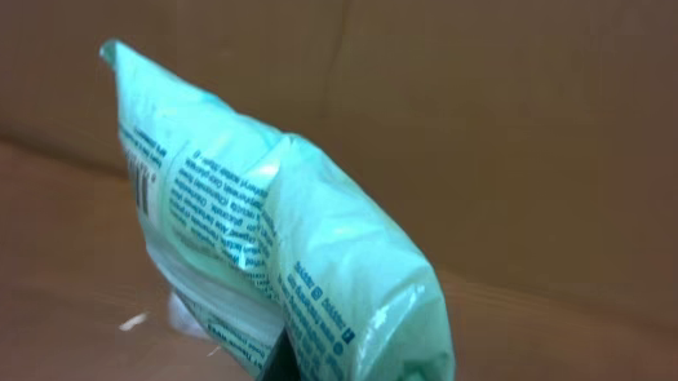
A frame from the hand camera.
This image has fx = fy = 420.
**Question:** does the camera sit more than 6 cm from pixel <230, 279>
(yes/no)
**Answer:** yes

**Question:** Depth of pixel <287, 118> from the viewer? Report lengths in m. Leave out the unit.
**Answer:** 0.416

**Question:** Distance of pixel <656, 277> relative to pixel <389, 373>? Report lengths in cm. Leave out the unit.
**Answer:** 56.6

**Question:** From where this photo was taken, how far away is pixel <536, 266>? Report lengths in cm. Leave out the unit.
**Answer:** 51.9

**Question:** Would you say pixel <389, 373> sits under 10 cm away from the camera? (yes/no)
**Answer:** yes

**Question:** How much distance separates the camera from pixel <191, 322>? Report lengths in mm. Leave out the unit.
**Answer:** 415

